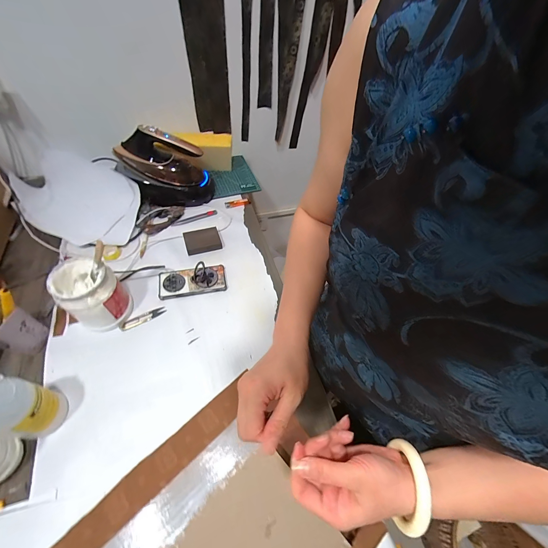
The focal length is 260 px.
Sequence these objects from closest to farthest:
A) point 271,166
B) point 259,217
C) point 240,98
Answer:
1. point 240,98
2. point 271,166
3. point 259,217

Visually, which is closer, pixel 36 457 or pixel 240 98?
pixel 36 457

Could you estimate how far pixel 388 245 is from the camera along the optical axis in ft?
0.695

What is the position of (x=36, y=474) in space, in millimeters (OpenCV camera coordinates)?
(-418, 353, 467)

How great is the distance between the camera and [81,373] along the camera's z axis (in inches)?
22.39

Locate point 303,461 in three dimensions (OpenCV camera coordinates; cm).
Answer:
(3.2, 19.7, 27.9)

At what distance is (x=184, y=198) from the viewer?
954 mm

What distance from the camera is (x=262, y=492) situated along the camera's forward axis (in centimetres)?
44.4

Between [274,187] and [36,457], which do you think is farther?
[274,187]

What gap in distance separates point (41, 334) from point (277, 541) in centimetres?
62.0

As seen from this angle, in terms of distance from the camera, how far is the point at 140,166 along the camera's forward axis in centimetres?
88.0

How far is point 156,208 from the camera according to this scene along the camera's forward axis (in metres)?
0.893

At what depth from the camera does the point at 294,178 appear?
1.394m

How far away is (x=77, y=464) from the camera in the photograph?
480mm

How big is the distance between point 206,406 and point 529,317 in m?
0.550

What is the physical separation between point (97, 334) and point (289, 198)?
1.145 metres

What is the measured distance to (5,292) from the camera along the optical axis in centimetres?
48.5

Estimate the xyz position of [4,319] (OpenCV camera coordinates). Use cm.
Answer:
(-52.7, 8.9, 51.7)

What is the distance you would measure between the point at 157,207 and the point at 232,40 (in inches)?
21.24

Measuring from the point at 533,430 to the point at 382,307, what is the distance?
12.1cm

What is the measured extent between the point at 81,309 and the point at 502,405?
2.159 feet

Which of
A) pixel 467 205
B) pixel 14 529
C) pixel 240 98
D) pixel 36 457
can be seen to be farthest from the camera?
pixel 240 98

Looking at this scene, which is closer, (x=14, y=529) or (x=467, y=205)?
(x=467, y=205)
